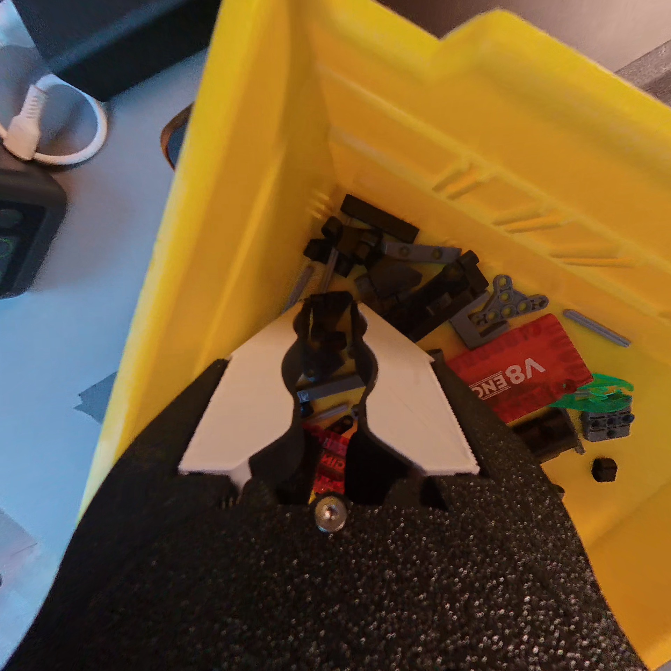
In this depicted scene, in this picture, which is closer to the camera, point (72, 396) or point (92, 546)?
point (92, 546)

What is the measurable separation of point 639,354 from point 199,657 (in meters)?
0.221

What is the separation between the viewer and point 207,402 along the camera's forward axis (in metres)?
0.080

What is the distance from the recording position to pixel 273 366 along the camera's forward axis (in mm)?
93

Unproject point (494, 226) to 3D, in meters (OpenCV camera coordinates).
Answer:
(0.054, -0.037, 0.096)

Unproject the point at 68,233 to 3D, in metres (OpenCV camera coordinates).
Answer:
(-0.145, -0.056, 0.153)

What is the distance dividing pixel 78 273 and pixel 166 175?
0.078 m

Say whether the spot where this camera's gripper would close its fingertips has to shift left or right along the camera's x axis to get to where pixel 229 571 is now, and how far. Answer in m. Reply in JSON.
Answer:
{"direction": "left", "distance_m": 0.017}

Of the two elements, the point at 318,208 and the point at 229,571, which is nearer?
the point at 229,571

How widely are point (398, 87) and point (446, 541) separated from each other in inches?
3.39

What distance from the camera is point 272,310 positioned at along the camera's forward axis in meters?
0.135

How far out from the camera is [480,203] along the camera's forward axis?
86 millimetres

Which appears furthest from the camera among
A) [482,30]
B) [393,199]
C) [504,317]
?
[504,317]

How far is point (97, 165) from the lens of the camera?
0.142 m

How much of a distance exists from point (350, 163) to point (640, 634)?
294mm

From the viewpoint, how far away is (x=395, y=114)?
0.214ft

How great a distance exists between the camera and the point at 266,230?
0.274ft

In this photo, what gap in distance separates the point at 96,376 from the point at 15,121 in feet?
0.438

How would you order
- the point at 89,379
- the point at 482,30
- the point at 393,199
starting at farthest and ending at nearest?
the point at 89,379 > the point at 393,199 > the point at 482,30

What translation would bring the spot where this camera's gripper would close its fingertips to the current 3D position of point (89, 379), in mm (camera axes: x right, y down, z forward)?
(-157, 42, 28)

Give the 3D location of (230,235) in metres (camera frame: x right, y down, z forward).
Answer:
(-0.025, -0.024, 0.067)

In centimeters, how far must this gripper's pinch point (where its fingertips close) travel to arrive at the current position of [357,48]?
10.8

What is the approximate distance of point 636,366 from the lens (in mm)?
156

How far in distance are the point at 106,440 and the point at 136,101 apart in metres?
0.156

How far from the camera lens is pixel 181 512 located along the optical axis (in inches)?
2.19

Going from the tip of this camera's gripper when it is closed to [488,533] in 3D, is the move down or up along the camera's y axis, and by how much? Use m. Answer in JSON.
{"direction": "down", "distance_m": 0.049}

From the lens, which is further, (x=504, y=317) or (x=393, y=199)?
(x=504, y=317)
